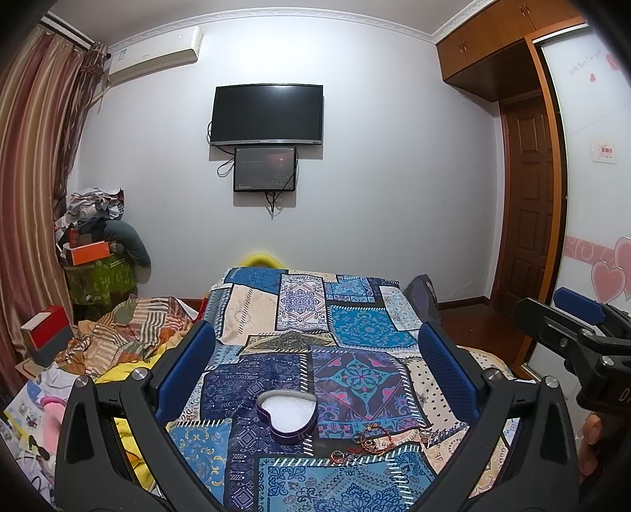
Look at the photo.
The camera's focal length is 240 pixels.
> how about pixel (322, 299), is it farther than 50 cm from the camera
yes
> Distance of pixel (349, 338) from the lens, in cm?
67.6 cm
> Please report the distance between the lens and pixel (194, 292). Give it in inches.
63.5 in
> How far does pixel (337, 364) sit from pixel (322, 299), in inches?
16.8 in
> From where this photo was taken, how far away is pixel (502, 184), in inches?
66.8 in
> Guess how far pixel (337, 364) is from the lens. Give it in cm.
45.8 cm
